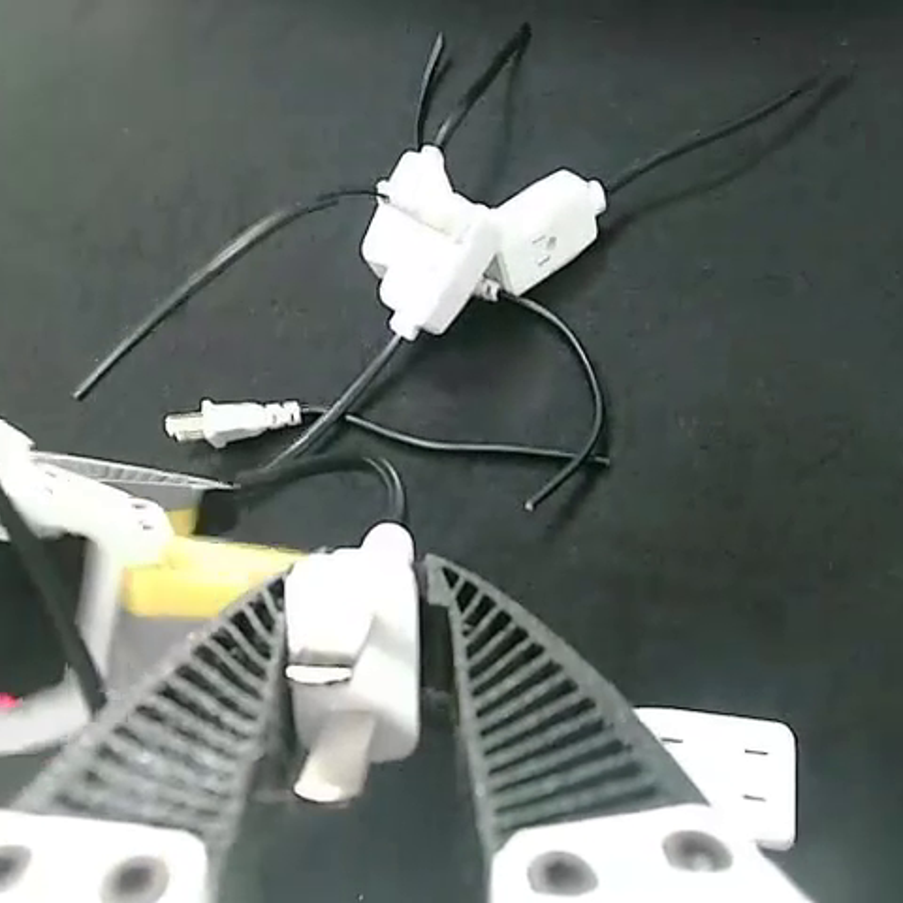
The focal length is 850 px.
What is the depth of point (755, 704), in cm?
25.5
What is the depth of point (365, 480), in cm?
33.0
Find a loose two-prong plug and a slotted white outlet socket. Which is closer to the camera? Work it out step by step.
Loose two-prong plug: at (232, 424), depth ≈ 34.3 cm
Slotted white outlet socket: at (721, 764), depth ≈ 22.8 cm
Depths: 22.8 < 34.3
Answer: slotted white outlet socket
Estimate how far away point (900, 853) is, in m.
0.228
